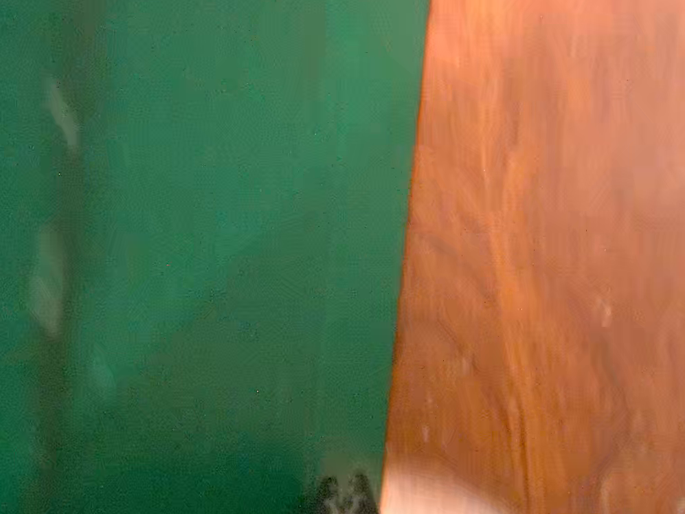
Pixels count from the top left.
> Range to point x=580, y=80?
3.4 inches
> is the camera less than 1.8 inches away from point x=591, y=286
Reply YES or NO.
NO
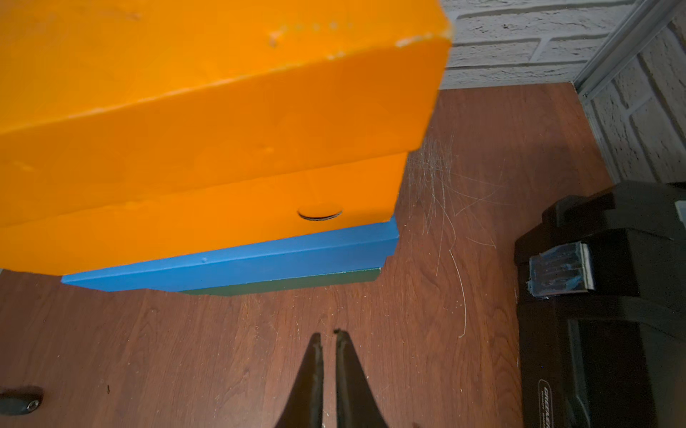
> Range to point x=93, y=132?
2.5 inches
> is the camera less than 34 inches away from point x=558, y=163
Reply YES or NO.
YES
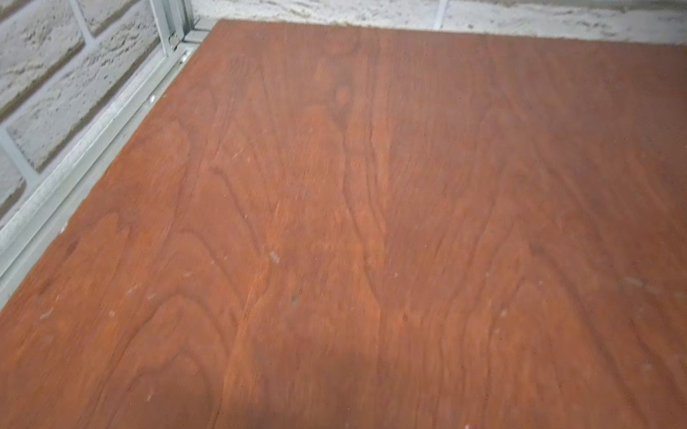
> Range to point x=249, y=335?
6.3 inches
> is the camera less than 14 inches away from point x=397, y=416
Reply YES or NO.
YES
